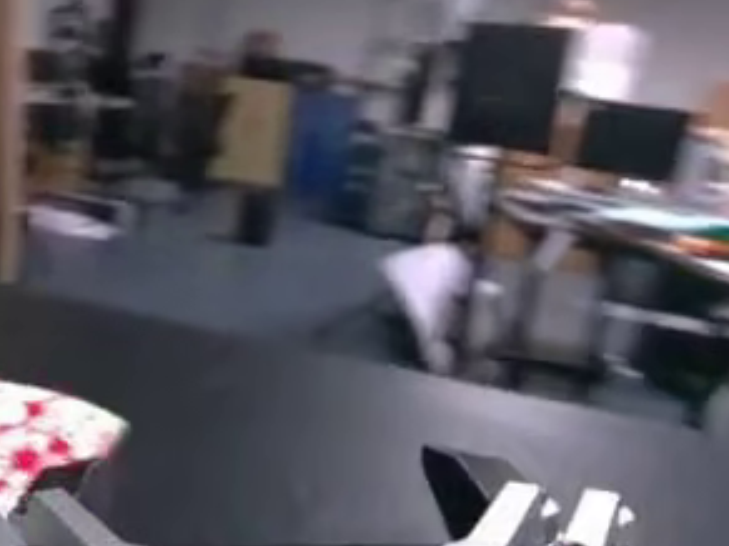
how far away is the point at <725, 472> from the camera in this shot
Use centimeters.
The depth is 50.7 centimeters.

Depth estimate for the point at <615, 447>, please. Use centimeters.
I'd say 50.2 centimeters.

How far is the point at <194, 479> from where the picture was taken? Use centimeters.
It's 34.5 centimeters away.

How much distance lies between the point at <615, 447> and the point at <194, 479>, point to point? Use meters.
It's about 0.266 meters.

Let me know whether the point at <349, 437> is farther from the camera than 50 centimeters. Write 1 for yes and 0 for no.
0

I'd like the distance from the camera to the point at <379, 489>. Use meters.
I'd estimate 0.381 meters.

